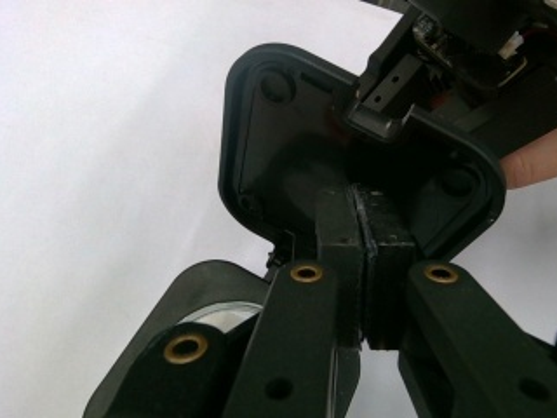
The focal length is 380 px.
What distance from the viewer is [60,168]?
24.3cm

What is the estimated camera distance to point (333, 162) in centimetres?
9.0

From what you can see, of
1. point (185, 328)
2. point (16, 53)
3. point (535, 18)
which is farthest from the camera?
point (16, 53)

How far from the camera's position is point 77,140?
0.252 m

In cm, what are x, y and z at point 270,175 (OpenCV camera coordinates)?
(-0.2, -1.0, 11.0)

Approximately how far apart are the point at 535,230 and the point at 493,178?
0.215 m

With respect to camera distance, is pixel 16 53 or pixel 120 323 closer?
pixel 120 323

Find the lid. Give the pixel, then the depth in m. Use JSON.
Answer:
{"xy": [291, 138], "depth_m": 0.104}

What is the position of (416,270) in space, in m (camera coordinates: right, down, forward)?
(0.027, 0.012, 0.073)

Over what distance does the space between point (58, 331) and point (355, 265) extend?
0.187m

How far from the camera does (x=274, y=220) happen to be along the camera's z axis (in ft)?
0.389

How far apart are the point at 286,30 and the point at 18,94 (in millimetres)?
196

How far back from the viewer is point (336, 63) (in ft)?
0.979

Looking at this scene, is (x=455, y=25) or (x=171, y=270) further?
(x=171, y=270)

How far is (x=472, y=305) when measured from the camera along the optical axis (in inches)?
2.44

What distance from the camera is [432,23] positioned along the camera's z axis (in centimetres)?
13.3

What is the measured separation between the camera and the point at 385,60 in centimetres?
15.3

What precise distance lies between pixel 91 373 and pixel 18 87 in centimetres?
19.4
